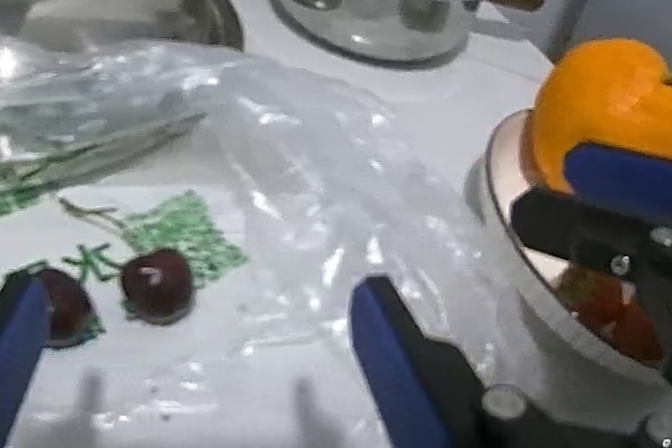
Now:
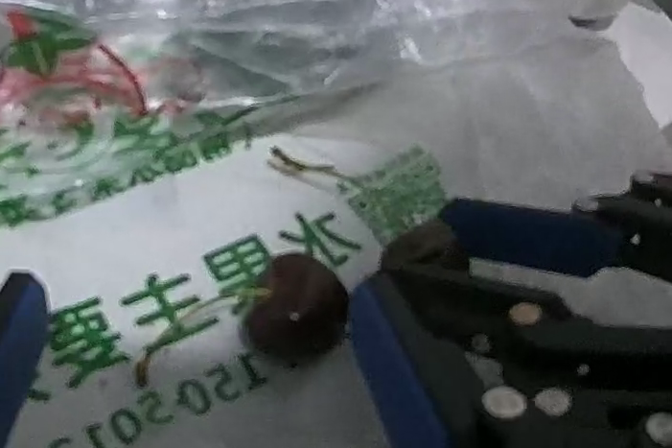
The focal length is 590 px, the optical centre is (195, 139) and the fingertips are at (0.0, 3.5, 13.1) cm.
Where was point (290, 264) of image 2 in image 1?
[45, 275]
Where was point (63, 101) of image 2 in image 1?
out of view
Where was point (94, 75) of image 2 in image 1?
out of view
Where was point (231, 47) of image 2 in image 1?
[19, 121]
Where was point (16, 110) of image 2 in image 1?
out of view
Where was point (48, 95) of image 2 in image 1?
out of view
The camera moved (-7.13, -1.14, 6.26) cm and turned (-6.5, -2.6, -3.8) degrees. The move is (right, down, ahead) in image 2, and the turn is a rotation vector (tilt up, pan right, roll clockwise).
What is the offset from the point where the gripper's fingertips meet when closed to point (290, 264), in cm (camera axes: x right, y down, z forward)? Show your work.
Match in image 1: (45, 275)
Lens distortion: small
Corrected for the turn = (45, 275) rotated by (6.5, 2.6, 3.8) degrees = (69, 196)
Parallax in x = 69 - 290 = -221 px
Pixels from centre = 69 - 195 = -126 px
Depth = (focal length · move right - pixels from centre · move ahead) / parallax = (590 · (-7.13) - (-126) · 6.26) / (-221) = (-4206.7 - (-788.76)) / (-221) = -3417.94 / (-221) = 15.5 cm
Right of the camera ≈ 2.6 cm
Down from the camera ≈ 3.4 cm
Offset = (right, down, depth) - fingertips = (2.6, 3.4, 15.5) - (0.0, 3.5, 13.1) = (2.6, -0.1, 2.4) cm
Between the fingers? no
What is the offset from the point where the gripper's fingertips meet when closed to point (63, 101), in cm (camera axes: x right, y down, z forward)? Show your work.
Match in image 1: out of view, so can't triangulate
Estimated depth ≈ 17.2 cm
Right of the camera = (x - centre x) · depth / focal length = (63 - 195) · 17.2 / 590 = -3.8 cm
Down from the camera = (y - centre y) · depth / focal length = (101 - 139) · 17.2 / 590 = -1.1 cm
Offset = (right, down, depth) - fingertips = (-3.8, -1.1, 17.2) - (0.0, 3.5, 13.1) = (-3.8, -4.6, 4.1) cm
Between the fingers? no
